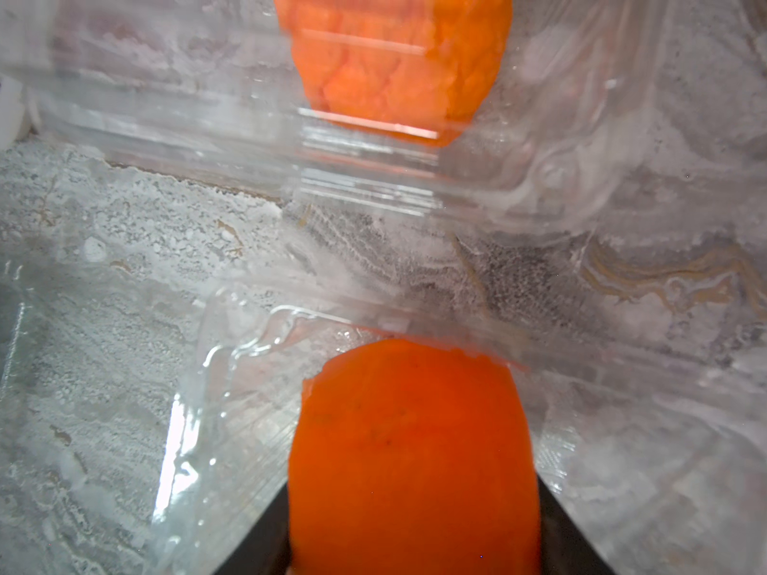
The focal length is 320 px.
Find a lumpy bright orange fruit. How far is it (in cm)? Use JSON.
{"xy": [397, 63], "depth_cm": 7.6}
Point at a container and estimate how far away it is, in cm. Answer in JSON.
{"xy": [164, 82], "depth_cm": 12.9}
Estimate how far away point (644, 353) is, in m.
0.118
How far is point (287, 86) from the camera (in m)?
0.124
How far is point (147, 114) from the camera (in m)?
0.131
